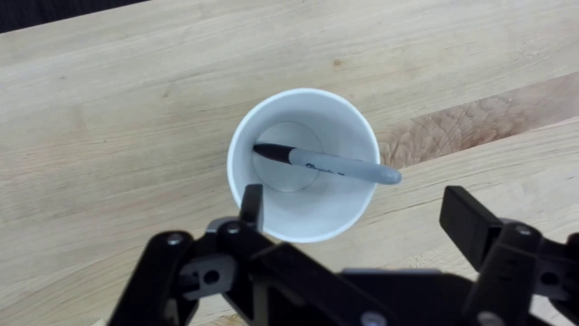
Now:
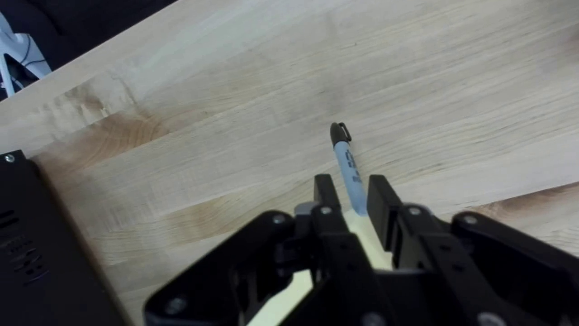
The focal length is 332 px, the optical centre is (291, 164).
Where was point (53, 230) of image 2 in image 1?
out of view
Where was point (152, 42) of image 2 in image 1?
out of view
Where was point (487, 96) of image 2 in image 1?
[234, 204]
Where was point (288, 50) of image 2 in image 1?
[25, 138]
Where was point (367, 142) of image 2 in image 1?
[113, 245]
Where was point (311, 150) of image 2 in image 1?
[46, 252]
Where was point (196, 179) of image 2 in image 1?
out of view
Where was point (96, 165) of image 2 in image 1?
out of view
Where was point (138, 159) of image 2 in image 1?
out of view
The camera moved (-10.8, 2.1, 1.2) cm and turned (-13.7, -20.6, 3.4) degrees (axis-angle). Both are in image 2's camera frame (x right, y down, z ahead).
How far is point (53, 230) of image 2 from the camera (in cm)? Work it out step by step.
Match in image 1: out of view, so can't triangulate
Depth ≈ 40.1 cm
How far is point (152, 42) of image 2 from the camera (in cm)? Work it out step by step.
Match in image 1: out of view, so can't triangulate
Depth ≈ 32.8 cm
